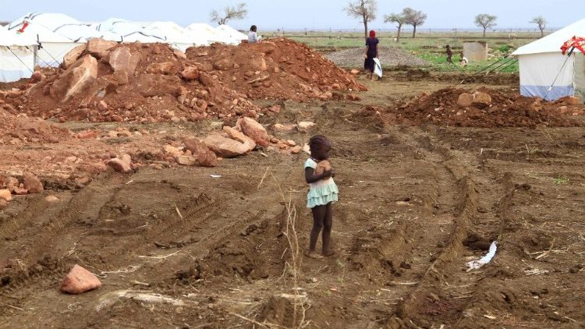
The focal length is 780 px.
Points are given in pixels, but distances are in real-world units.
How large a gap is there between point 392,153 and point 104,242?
7012 mm

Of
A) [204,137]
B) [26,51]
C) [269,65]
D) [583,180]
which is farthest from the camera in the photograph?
[26,51]

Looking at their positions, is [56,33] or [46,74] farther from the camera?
[56,33]

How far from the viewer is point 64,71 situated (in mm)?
19500

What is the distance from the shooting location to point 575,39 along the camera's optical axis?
20.2m

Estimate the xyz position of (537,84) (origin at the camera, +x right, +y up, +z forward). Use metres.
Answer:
(6.88, 2.25, 21.83)

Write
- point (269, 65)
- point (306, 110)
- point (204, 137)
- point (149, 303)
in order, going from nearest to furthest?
point (149, 303) < point (204, 137) < point (306, 110) < point (269, 65)

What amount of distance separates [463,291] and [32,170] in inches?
276

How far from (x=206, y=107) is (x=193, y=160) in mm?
6604

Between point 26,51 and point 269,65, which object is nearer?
point 269,65

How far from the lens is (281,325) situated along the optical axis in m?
5.00

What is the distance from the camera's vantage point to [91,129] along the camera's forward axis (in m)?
15.8

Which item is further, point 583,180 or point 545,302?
point 583,180

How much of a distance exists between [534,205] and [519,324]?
4.18 meters

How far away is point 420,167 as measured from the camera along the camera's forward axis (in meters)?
11.9

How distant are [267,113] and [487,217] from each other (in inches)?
413

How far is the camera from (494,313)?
544cm

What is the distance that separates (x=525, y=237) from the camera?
7559mm

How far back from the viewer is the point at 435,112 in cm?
1762

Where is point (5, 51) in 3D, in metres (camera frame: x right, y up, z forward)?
(-10.26, 4.05, 27.69)

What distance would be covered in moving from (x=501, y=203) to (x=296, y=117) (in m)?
9.27

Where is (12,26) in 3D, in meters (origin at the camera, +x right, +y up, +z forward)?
(-12.10, 5.98, 33.47)

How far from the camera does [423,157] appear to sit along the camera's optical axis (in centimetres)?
1304
